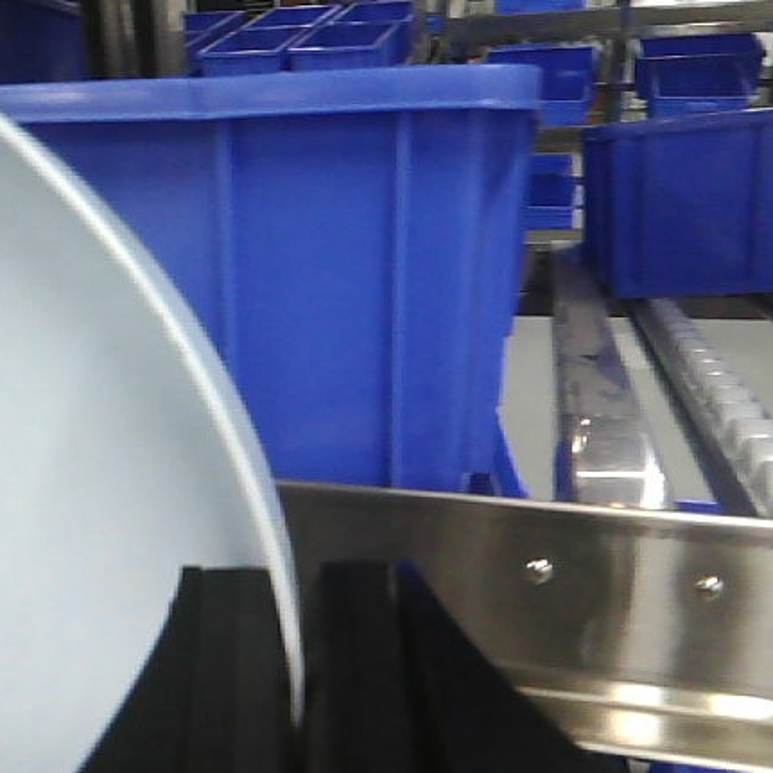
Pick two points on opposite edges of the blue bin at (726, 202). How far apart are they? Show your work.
Physical span ≈ 16.8 cm
Edge pixels: (722, 113), (731, 292)
Span in the image = √((731 - 722)² + (292 - 113)²) = 179 px
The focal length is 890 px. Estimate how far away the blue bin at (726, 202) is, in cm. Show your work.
Distance from the camera = focal length · physical span / span in the image = 890 · 16.8 / 179 = 83.5 cm
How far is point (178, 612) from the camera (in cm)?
10.2
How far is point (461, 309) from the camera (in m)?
0.309
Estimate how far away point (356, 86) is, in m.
0.283
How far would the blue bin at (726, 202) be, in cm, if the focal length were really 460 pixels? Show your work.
Distance from the camera = focal length · physical span / span in the image = 460 · 16.8 / 179 = 43.2 cm
